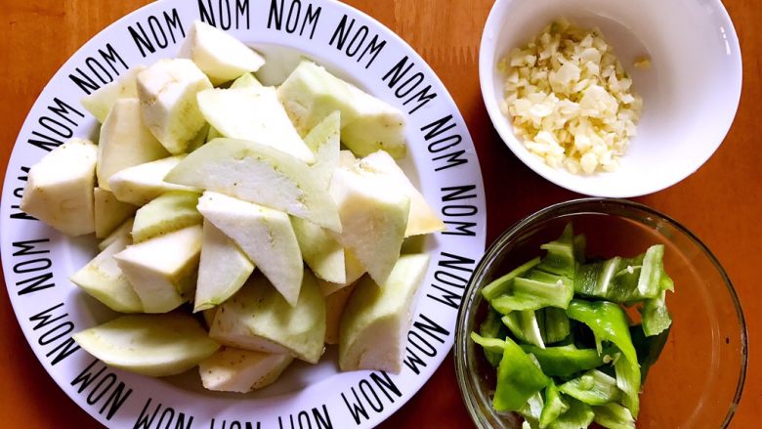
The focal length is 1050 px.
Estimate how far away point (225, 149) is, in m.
0.400
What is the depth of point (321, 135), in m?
0.421
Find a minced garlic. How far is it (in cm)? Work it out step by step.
Location: (571, 100)
Edges: (535, 37), (612, 170)
Apparent size = √((612 - 535)² + (170 - 37)²) = 154 px
Physical size ≈ 6.6 cm
Depth = focal length × physical size / apparent size = 1050 × 6.6 / 154 = 45.0 cm
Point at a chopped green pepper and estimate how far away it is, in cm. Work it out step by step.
Location: (622, 278)
Edges: (574, 286), (663, 270)
Apparent size = √((663 - 574)² + (286 - 270)²) = 90 px
Physical size ≈ 3.7 cm
Depth = focal length × physical size / apparent size = 1050 × 3.7 / 90 = 43.2 cm
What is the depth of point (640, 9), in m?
0.462
